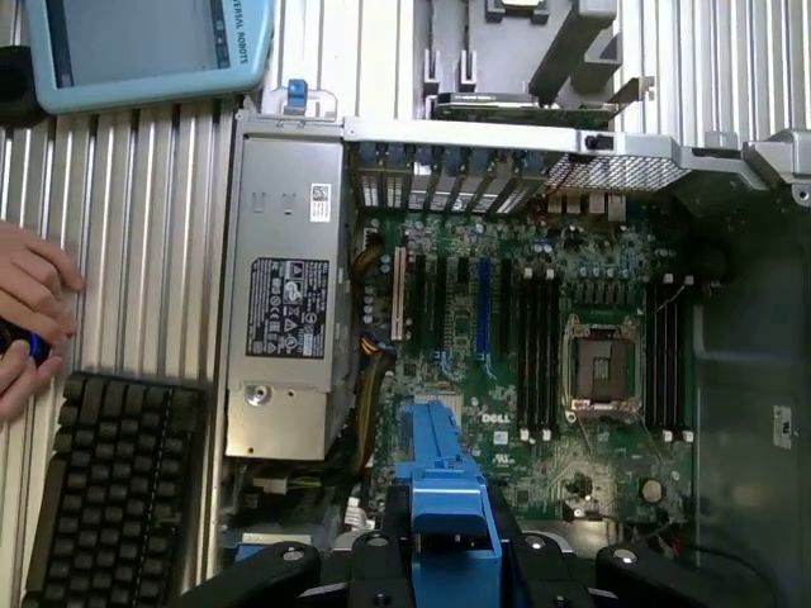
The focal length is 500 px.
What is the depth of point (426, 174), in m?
0.38
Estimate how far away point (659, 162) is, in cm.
35.7
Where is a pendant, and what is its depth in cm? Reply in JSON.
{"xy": [141, 43], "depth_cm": 47.3}
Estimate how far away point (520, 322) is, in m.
0.47
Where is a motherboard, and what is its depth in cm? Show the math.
Pixel: (558, 318)
Edges: (526, 214), (532, 523)
Size in the image = √((532 - 526)² + (523 - 214)²) = 309 px
Real size ≈ 29.4 cm
Distance = focal length · real size / size in the image = 500 · 29.4 / 309 = 47.6 cm
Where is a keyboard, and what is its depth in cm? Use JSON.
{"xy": [115, 495], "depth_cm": 43.9}
